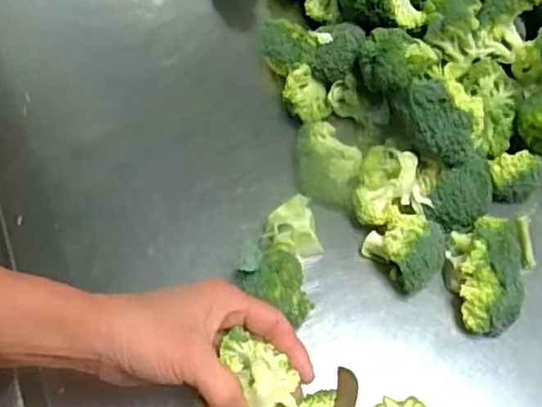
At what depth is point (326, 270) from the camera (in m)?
0.50

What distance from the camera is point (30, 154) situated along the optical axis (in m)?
0.55

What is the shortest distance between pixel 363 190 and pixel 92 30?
0.31 m

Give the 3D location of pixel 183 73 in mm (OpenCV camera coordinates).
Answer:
(-78, -116, 572)

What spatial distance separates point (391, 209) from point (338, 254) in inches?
2.14

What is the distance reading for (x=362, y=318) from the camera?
1.582 feet

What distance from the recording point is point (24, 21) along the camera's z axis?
62.2 centimetres

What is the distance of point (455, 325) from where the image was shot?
0.48 m

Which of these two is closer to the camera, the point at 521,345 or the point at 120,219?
the point at 521,345

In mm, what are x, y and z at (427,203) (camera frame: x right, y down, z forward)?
(118, 0, 493)

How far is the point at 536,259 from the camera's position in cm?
51.4

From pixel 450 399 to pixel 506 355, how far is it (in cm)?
5.1

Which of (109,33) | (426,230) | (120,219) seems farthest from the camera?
(109,33)

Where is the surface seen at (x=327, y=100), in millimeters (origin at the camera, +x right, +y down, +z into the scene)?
(48, -88, 549)

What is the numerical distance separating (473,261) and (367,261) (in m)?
0.08

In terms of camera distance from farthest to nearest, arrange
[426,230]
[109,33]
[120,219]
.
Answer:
[109,33], [120,219], [426,230]

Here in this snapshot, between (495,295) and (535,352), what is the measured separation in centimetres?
5.5

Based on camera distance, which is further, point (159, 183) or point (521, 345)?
point (159, 183)

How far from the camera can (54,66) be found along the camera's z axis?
23.13 inches

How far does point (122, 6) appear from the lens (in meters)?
0.63

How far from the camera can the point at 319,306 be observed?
488 millimetres

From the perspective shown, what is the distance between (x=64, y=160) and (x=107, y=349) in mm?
232
